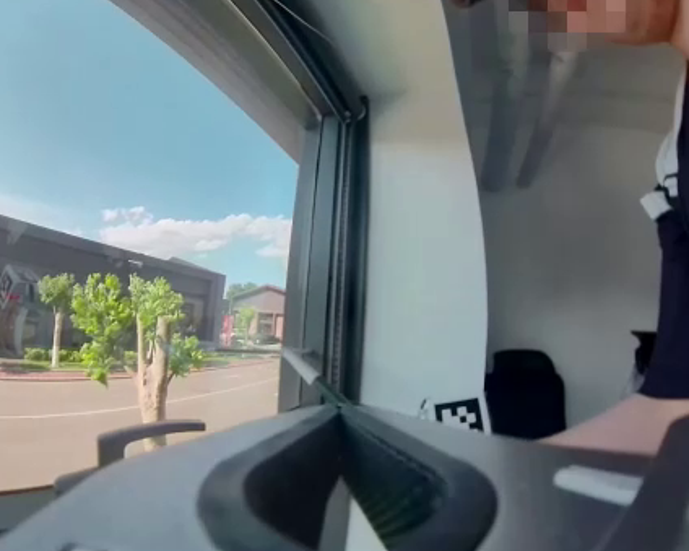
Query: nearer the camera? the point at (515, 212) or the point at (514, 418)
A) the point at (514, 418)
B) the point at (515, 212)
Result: A) the point at (514, 418)
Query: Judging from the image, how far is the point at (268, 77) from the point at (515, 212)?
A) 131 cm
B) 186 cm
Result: A) 131 cm
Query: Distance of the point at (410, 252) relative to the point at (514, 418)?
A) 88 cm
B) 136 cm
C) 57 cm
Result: A) 88 cm
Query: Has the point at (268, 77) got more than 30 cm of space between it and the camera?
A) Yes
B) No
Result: A) Yes
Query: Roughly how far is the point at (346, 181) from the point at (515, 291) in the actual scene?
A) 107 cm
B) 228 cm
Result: A) 107 cm
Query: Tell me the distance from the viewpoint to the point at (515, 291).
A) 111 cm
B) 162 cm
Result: A) 111 cm
